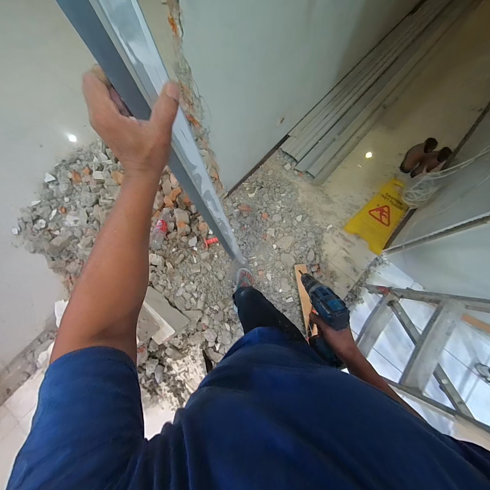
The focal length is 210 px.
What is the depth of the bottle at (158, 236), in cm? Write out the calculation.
Edges: (164, 220), (152, 249)
Real span ~ 21.6 cm
Span in pixels = sqrt((164 - 152)**2 + (249 - 220)**2) = 31 px
Depth = focal length * real span / span in pixels = 210 * 21.6 / 31 = 146.3 cm
